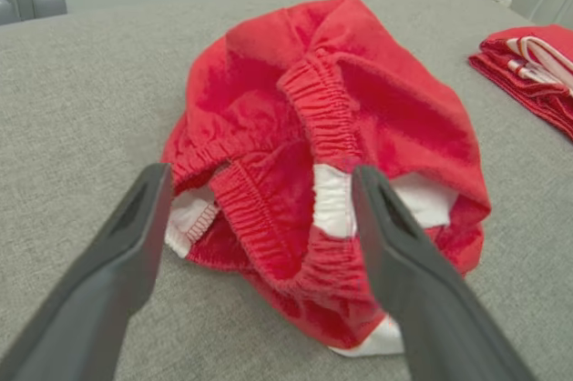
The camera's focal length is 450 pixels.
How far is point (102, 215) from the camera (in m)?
0.221
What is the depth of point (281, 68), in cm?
20.4
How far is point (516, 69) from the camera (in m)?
0.380
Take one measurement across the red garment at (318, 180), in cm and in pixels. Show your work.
Actual size ≈ 12.2 cm
Edges: (238, 271), (422, 66)
Size in the image = √((422 - 238)² + (271 - 66)²) = 275 px
